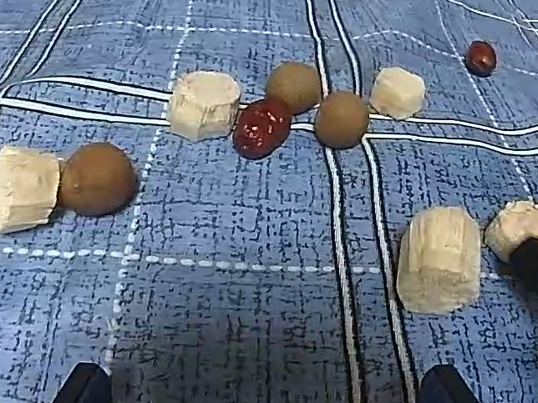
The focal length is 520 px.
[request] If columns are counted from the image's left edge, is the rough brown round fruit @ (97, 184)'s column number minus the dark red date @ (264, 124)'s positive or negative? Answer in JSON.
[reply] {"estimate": "negative"}
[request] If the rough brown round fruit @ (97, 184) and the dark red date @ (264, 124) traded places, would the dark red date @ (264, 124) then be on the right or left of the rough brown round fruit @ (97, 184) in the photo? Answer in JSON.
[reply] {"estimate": "left"}
